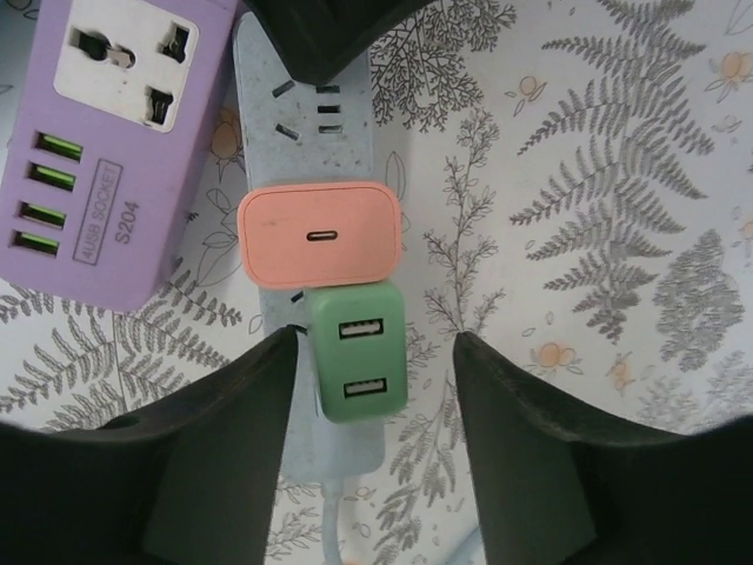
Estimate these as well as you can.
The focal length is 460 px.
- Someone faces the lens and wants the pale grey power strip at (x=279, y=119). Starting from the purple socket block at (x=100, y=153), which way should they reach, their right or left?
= left
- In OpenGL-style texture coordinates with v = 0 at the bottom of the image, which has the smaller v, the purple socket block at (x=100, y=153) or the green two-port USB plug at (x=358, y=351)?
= the green two-port USB plug
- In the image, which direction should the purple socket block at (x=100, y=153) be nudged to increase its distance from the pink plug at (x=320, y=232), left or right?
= left
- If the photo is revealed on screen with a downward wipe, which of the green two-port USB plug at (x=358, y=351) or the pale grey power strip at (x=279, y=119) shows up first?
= the pale grey power strip
